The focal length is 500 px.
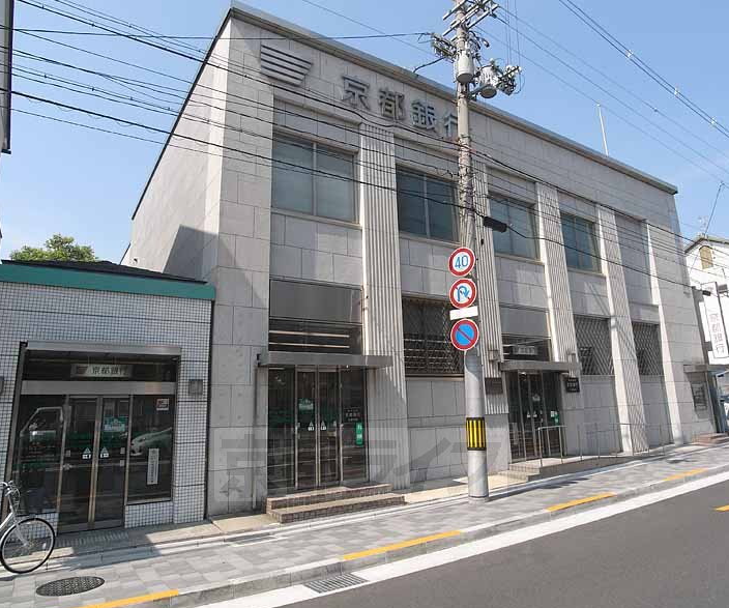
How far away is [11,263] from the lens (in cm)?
822

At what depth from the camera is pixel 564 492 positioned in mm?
10835

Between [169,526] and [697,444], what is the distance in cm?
1873

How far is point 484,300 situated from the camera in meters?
14.2

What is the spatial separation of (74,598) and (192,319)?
5.05m

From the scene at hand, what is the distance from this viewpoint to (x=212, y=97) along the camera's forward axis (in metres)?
11.5

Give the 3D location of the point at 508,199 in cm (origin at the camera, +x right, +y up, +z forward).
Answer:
(471, 342, 1630)

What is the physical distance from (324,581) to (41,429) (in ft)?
18.1

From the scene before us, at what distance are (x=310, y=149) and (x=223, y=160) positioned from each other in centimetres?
244

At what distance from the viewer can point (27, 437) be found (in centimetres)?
818

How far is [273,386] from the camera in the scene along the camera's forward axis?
1045cm

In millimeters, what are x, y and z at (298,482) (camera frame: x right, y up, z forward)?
(-1371, -3704, 10440)

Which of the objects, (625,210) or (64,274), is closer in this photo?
(64,274)

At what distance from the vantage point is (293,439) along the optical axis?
1052cm

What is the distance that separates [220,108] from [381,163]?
13.8 ft

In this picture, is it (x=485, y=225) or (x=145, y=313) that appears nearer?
(x=145, y=313)

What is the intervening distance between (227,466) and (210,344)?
7.67 feet

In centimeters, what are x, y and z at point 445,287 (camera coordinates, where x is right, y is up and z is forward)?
(220, 46, 1357)

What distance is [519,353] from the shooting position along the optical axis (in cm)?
1490

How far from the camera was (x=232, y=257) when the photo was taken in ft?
33.7

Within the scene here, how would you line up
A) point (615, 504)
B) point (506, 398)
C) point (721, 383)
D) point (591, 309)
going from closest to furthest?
point (615, 504) < point (506, 398) < point (591, 309) < point (721, 383)

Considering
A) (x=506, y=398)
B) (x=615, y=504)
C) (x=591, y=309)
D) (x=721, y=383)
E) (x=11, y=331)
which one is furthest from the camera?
(x=721, y=383)

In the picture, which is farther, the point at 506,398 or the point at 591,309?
the point at 591,309
